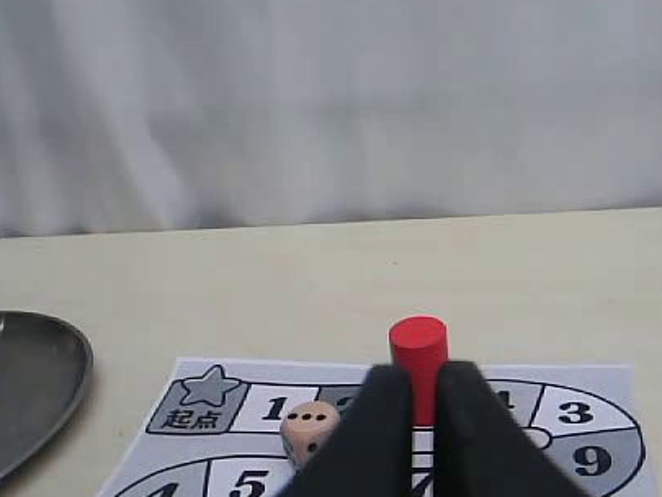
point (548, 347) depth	52 cm
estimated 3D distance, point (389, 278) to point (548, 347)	16 cm
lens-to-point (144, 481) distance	46 cm
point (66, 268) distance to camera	74 cm
